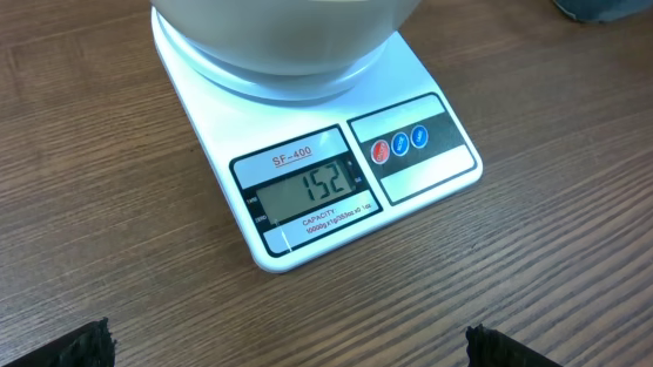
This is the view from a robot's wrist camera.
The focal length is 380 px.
Prompt: how far ahead of the gripper tips is the display near (312, 188) along its axis
1: 19.8 cm 2: 11.5 cm 3: 6.7 cm 4: 34.0 cm
Response: 2: 11.5 cm

Prompt: The scale near (338, 148) — how far ahead of the fingertips along the approach axis?
1: 4.0 cm 2: 13.5 cm 3: 7.3 cm
Response: 2: 13.5 cm

Prompt: Sideways and up-down adjustment to point the claw at the scale near (338, 148)?
1: left 2.2 cm, then up 1.1 cm 2: right 2.2 cm, then up 1.1 cm
Response: 2: right 2.2 cm, then up 1.1 cm

